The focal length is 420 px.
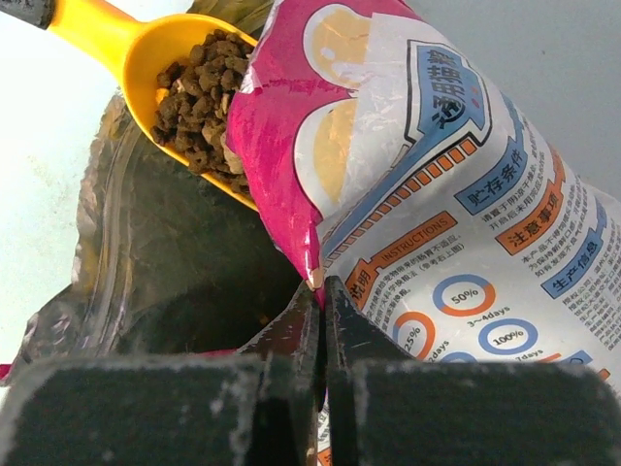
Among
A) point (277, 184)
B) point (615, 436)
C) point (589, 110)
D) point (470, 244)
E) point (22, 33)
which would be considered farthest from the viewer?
point (22, 33)

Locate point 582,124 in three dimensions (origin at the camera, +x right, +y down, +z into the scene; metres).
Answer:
(0.244, -0.097, 0.364)

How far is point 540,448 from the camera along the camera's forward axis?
1.15 inches

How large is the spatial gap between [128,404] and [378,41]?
12.3 centimetres

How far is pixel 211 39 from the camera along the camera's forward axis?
16.8cm

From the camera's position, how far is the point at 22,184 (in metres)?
0.387

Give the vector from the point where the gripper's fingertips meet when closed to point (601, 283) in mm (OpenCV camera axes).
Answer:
(105, 1, 3)

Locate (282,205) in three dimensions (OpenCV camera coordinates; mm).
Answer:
(-7, -7, 114)

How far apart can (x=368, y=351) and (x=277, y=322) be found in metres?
0.027

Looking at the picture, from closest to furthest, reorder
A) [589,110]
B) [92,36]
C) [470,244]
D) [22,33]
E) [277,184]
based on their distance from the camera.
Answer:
[277,184] → [470,244] → [92,36] → [589,110] → [22,33]

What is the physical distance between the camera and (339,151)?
0.112 meters

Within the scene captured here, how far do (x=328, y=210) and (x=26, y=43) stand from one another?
43.1 cm

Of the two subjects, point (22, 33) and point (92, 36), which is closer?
point (92, 36)

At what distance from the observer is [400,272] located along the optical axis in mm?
142

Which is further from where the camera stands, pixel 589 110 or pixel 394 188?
pixel 589 110

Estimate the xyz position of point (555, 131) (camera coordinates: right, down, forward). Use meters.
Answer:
(0.220, -0.091, 0.365)

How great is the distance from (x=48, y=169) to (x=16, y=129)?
0.049 m

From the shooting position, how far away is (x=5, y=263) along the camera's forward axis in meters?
0.383

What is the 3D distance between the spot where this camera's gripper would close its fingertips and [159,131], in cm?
9.8

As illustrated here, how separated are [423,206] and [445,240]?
0.64 inches

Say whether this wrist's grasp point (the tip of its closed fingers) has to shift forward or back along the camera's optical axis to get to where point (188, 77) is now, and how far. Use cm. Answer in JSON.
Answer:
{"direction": "forward", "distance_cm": 2.1}

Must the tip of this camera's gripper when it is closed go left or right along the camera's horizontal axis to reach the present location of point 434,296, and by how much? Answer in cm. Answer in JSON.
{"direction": "right", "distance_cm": 4.0}

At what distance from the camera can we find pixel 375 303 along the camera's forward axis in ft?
0.478

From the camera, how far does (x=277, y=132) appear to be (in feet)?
0.378

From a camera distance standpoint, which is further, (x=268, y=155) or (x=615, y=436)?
(x=268, y=155)

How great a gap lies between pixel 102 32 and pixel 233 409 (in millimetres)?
181

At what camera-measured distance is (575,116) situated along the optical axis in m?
0.365
